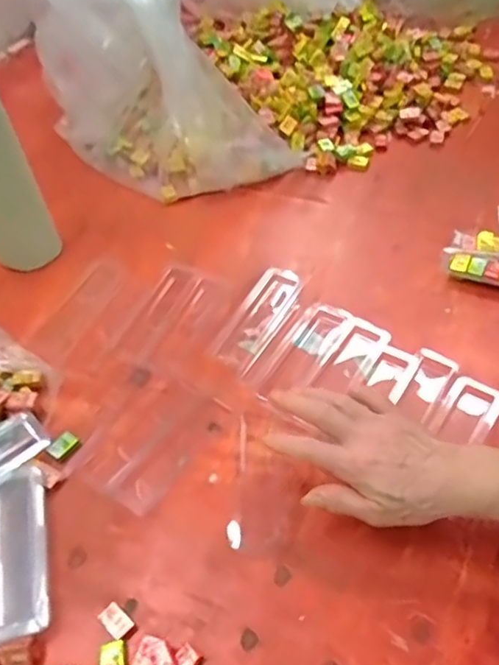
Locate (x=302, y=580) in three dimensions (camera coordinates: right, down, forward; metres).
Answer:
(0.040, 0.192, 0.426)

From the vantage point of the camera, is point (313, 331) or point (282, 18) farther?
point (282, 18)

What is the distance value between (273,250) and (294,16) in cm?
51.1

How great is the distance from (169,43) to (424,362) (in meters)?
0.441

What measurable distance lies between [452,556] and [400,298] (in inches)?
11.26

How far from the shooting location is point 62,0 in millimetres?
724

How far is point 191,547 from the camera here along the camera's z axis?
17.94 inches

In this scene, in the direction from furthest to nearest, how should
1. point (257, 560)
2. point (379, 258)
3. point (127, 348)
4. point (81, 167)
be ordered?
1. point (81, 167)
2. point (379, 258)
3. point (127, 348)
4. point (257, 560)

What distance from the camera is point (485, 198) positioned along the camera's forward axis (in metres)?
0.711

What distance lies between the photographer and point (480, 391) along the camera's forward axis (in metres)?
0.514

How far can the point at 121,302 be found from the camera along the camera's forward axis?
645mm

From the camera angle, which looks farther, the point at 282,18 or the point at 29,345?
the point at 282,18

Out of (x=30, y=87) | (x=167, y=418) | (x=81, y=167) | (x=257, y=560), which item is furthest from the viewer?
(x=30, y=87)

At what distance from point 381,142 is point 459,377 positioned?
0.401m

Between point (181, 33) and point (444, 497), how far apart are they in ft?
1.838

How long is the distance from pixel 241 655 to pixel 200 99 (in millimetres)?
590

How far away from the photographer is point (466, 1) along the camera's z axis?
3.308ft

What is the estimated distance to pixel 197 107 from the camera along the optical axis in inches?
28.15

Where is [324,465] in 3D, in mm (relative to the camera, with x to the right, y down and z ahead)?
(56, 99, 420)

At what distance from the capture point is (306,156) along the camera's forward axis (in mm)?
778

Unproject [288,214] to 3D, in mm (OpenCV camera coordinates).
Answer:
(49, -139, 722)

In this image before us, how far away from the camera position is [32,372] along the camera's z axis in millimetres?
566

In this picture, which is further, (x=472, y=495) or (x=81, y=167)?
(x=81, y=167)
